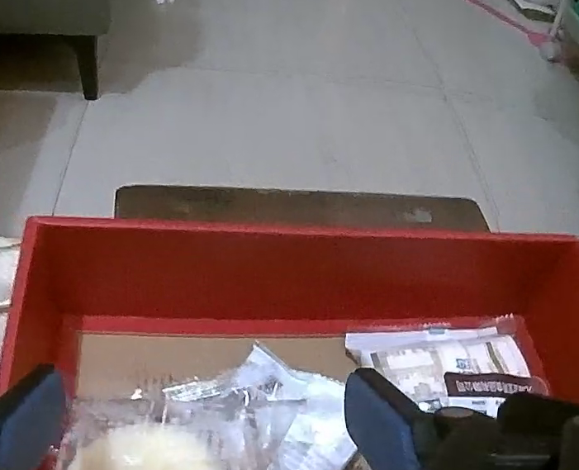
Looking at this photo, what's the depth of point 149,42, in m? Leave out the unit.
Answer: 0.998
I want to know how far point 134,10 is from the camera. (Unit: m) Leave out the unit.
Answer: 1.071
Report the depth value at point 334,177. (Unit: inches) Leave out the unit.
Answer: 33.0
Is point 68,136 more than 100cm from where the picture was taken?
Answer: nope
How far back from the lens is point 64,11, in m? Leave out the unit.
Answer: 0.715
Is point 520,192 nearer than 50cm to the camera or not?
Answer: nope
